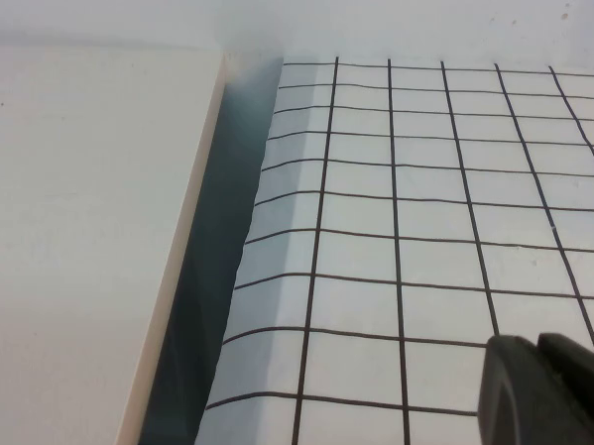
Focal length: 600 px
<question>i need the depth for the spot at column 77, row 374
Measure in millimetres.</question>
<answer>I'd say 313 millimetres.</answer>
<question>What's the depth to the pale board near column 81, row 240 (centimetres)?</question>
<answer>Its depth is about 39.0 centimetres.</answer>
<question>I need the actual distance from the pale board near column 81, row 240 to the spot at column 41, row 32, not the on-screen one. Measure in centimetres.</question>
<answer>The distance is about 30.9 centimetres.</answer>
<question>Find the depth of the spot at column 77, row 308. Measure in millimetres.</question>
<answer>347 millimetres.</answer>
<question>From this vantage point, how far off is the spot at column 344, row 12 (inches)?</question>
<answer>It's about 22.8 inches away.</answer>
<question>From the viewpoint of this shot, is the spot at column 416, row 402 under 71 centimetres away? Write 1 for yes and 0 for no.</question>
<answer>1</answer>
